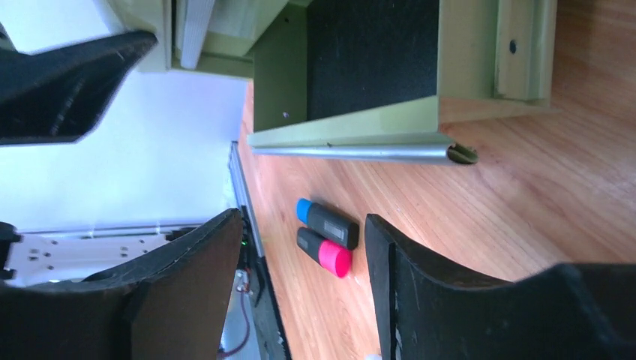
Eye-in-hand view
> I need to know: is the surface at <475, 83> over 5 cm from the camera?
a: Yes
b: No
a
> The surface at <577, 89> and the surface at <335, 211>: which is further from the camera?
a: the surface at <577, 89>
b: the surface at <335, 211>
b
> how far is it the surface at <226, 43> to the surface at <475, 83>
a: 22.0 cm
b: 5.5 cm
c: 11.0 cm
a
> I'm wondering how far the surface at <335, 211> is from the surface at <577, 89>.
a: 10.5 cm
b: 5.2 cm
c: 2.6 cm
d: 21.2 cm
d
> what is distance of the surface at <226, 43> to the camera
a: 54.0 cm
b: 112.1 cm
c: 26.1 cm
c
